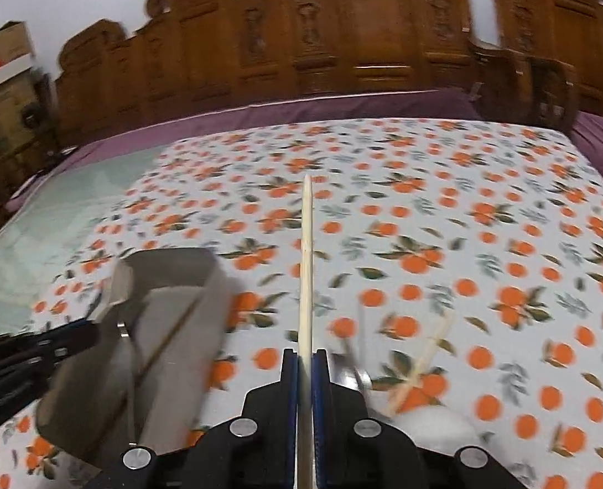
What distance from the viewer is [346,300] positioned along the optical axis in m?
0.298

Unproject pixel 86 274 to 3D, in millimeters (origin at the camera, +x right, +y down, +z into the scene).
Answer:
(-300, 36, 407)

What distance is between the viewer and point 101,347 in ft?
0.909

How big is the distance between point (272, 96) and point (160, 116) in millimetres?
559

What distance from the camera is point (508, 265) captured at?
0.292 metres

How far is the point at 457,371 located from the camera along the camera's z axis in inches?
8.81

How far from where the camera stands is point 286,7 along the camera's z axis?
1.083 metres

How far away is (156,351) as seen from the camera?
0.285 meters

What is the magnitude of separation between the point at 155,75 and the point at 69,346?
1531mm

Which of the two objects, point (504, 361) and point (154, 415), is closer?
point (154, 415)

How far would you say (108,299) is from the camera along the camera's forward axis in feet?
0.964

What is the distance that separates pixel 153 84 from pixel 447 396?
163.6 centimetres

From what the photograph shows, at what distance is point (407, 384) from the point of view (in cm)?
22.5

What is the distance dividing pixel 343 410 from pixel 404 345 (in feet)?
0.600

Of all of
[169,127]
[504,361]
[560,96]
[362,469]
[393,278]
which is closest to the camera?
[362,469]

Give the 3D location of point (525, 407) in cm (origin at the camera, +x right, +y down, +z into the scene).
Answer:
(16.3, 11.3, 18.6)

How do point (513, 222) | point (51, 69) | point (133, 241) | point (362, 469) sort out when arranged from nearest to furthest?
point (362, 469)
point (513, 222)
point (133, 241)
point (51, 69)

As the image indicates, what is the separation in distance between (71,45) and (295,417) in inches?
83.49

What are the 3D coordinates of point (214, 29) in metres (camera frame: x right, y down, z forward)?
(-0.355, -0.904, 1.183)

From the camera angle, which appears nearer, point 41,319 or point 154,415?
point 154,415

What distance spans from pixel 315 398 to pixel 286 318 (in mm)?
205

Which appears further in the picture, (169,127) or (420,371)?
(169,127)

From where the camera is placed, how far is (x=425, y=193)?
40.6cm
